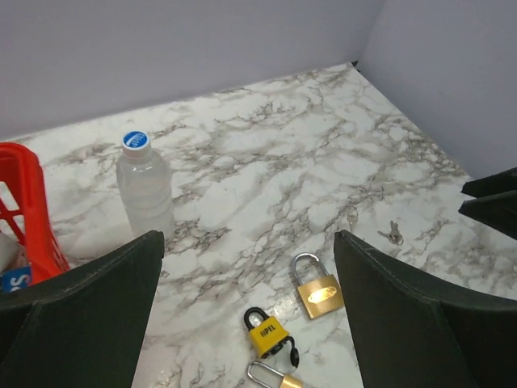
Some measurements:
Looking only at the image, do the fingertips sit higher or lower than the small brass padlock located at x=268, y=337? Higher.
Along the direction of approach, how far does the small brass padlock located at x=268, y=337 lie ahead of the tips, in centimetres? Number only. 4.6
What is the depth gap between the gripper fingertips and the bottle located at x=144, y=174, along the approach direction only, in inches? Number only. 6.8
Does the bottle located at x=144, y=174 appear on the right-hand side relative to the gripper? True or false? False.
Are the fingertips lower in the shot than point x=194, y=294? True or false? False.
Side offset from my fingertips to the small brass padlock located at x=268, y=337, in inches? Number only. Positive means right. +0.7
